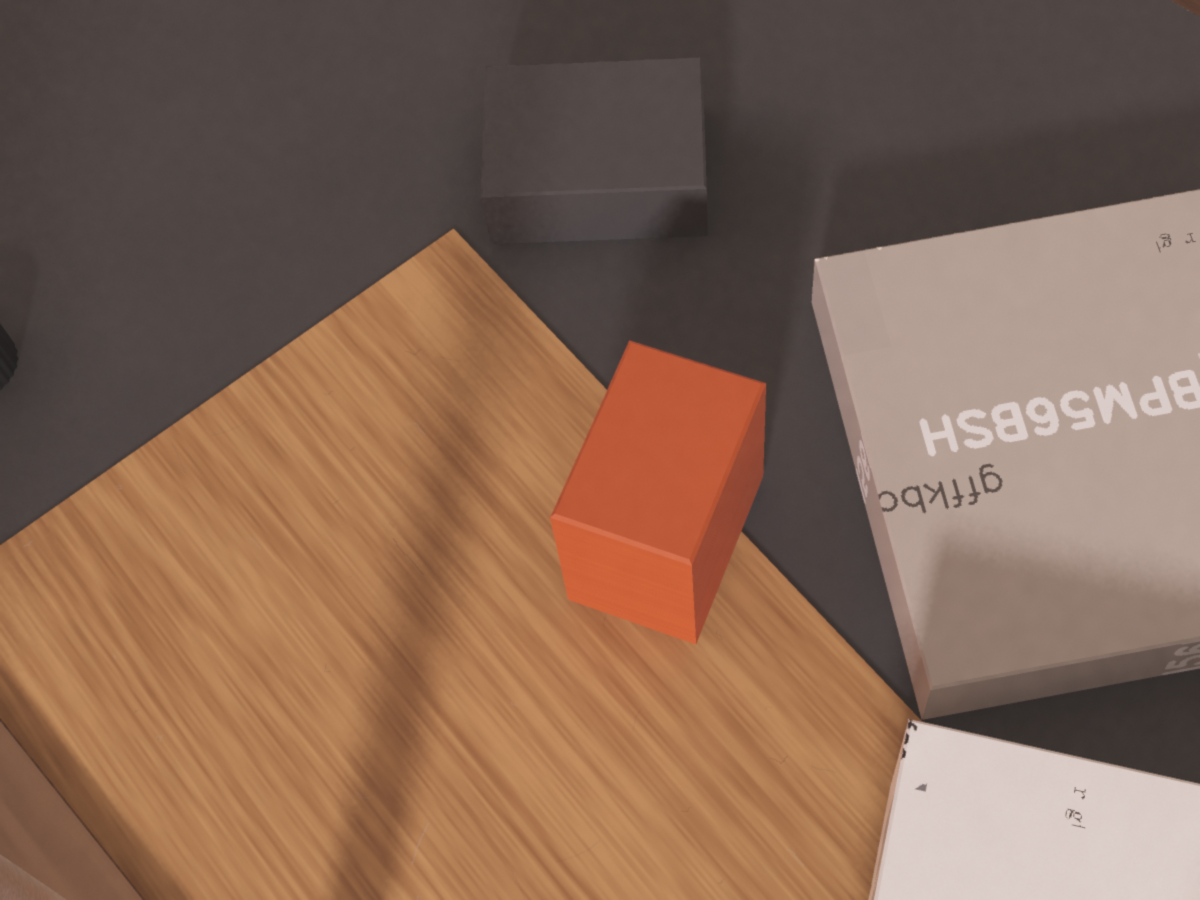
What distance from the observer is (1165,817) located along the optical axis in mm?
423

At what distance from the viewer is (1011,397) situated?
514 mm

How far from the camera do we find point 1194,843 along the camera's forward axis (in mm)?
419

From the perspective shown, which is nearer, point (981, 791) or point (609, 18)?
point (981, 791)

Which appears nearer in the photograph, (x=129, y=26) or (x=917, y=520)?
(x=917, y=520)

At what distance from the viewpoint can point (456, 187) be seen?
593 mm

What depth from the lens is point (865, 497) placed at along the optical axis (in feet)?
1.729

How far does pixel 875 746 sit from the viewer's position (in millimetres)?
496

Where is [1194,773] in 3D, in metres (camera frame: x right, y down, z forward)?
(0.162, 0.088, 0.488)

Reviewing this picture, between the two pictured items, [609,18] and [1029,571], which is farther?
[609,18]

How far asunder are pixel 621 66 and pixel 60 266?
19.5cm

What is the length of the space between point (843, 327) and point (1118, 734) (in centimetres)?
13.9

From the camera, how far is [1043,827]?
1.389 feet

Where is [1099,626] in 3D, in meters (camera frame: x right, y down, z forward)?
(0.134, 0.047, 0.481)

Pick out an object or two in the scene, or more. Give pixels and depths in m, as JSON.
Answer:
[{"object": "block", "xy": [661, 490], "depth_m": 0.470}]

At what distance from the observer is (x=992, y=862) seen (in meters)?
0.421

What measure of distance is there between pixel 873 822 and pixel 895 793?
0.060 metres

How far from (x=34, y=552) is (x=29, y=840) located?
0.091 m
